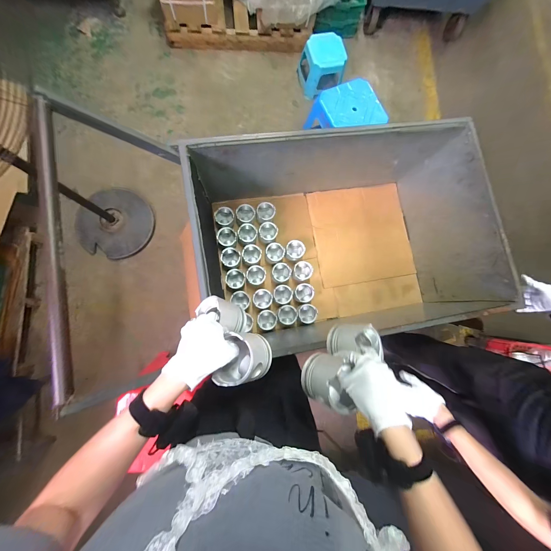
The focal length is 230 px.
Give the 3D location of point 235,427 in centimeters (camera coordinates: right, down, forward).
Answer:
(-7.1, 27.0, 41.1)

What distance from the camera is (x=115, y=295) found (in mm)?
1382

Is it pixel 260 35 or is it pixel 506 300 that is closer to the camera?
pixel 506 300

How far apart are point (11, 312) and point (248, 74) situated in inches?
75.63

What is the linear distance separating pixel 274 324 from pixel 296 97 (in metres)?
1.546

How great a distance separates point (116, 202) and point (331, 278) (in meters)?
1.269

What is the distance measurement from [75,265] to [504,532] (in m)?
2.103

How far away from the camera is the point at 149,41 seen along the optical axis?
138.3 cm

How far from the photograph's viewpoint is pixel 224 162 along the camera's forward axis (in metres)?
0.854

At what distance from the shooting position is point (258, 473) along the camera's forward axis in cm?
24.5

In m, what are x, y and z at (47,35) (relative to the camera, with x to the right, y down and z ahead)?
(-1.259, -1.326, 1.279)

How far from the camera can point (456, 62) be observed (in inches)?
70.58

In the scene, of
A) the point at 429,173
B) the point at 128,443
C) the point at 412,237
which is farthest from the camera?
the point at 412,237

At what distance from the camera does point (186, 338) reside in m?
0.427

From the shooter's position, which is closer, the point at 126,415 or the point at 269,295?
the point at 126,415

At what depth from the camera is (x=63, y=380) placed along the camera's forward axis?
0.457 meters

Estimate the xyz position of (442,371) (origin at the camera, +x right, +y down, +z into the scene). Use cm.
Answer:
(57.5, 32.9, 79.8)

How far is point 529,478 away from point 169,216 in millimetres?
1685

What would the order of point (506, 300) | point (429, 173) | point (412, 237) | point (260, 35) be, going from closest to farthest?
point (506, 300) → point (429, 173) → point (412, 237) → point (260, 35)

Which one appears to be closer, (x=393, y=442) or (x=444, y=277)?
(x=393, y=442)

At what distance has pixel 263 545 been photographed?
0.192 meters

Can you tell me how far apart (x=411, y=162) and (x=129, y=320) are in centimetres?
180.1

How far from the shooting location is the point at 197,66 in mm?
1486
